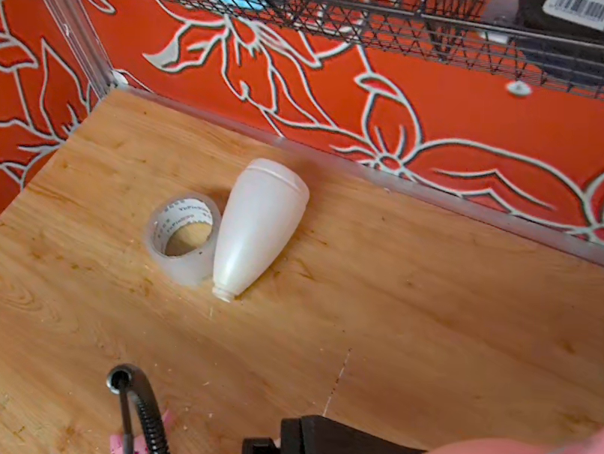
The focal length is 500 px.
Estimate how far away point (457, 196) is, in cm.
57.3
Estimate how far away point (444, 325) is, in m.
0.495
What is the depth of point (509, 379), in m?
0.456
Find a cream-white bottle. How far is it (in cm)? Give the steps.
Pixel: (260, 217)
Opposite edges: (222, 217), (283, 248)
Apparent size = sqrt((283 - 222)^2 + (248 - 217)^2) = 68 px
Actual size: about 7.2 cm
Depth = focal length * actual size / apparent size = 500 * 7.2 / 68 = 52.9 cm
